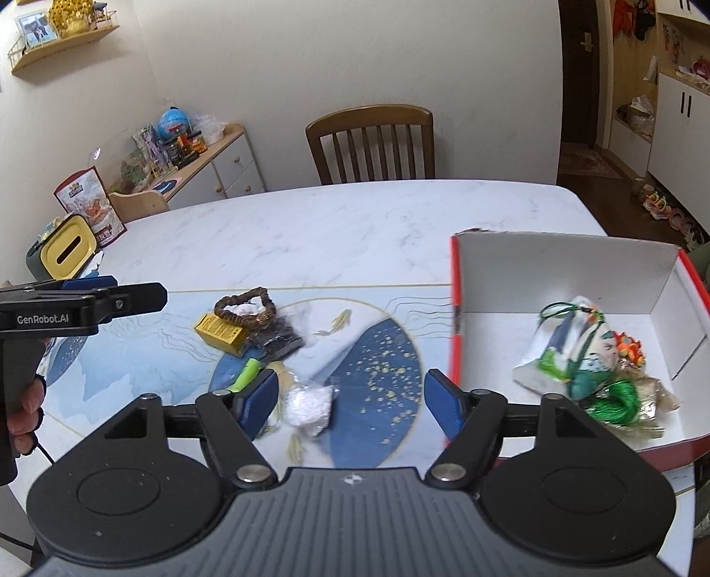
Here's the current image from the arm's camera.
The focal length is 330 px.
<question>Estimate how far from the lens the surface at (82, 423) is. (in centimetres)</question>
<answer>34.1 cm</answer>
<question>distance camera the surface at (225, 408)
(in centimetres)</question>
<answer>8.2 cm</answer>
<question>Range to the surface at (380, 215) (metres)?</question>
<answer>0.549 m</answer>
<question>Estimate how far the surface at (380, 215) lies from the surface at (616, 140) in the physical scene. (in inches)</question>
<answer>111.7 in</answer>
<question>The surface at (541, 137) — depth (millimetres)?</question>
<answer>1053 mm</answer>
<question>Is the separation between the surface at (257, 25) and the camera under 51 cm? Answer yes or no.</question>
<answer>no</answer>
